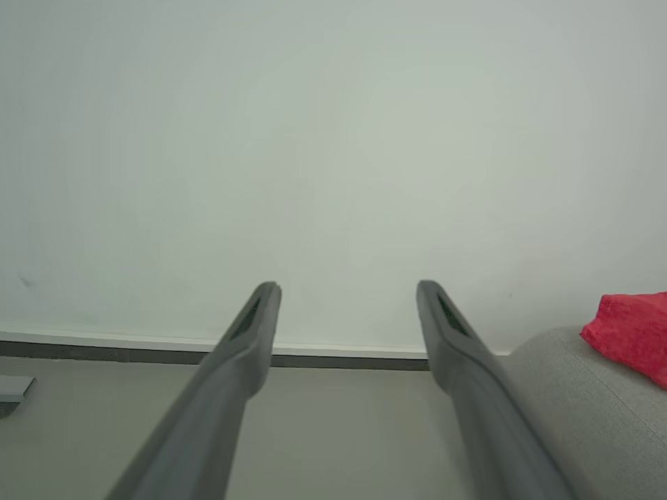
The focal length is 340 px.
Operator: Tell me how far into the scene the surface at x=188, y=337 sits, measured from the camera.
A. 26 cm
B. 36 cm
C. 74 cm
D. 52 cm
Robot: C. 74 cm
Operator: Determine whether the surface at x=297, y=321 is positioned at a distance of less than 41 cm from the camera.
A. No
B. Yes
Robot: A. No
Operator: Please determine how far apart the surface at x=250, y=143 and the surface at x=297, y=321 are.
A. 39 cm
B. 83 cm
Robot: A. 39 cm
